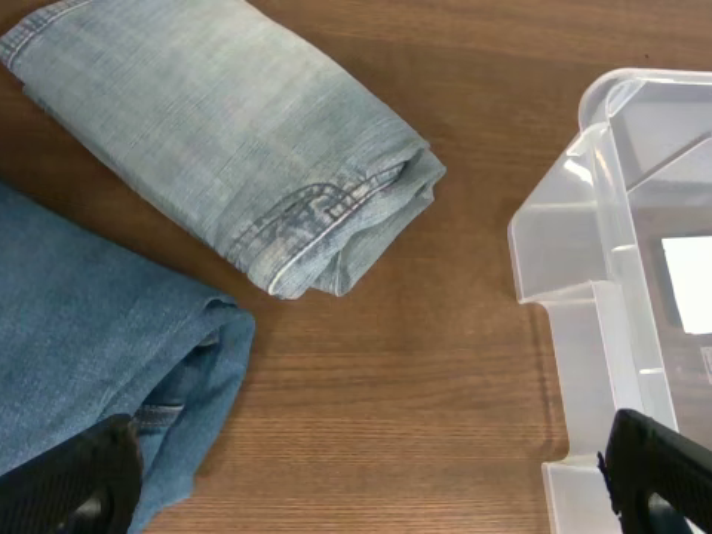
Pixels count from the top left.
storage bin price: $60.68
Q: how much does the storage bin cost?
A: $60.68
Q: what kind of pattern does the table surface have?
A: brown wood grain
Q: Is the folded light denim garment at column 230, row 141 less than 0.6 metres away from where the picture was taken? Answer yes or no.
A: yes
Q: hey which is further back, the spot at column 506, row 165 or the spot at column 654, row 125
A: spot at column 506, row 165
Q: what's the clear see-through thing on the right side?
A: it's a clear plastic bin.
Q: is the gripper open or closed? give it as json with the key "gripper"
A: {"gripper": "open"}
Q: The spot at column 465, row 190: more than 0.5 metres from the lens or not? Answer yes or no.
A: no
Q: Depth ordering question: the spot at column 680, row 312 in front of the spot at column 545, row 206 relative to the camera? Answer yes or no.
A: no
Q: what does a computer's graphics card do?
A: it renders the images and video that get shown on the screen.
